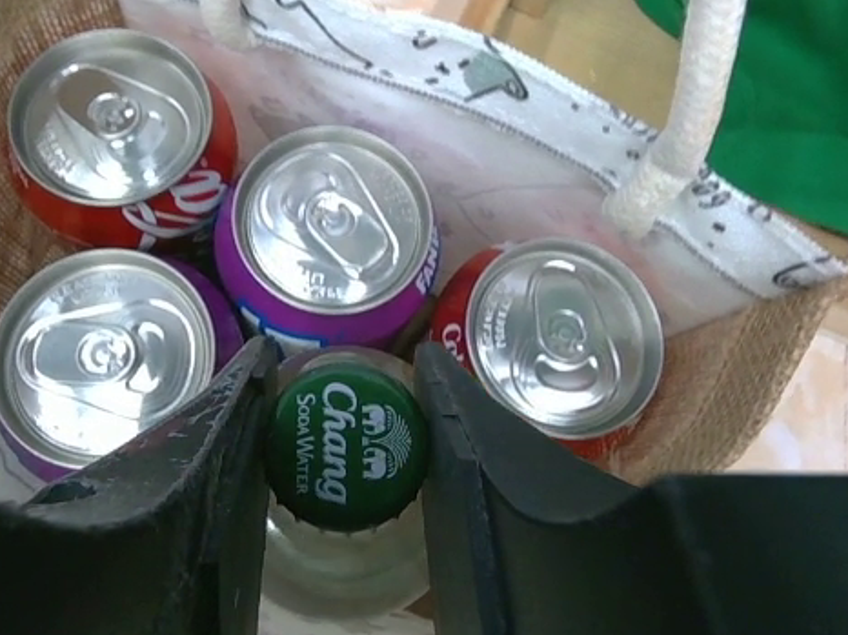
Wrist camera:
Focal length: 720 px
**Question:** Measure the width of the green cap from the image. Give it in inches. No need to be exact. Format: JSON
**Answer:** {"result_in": 1}

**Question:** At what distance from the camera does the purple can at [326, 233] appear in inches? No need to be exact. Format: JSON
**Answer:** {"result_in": 7}

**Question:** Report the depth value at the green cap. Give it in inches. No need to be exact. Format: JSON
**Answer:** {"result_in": 4}

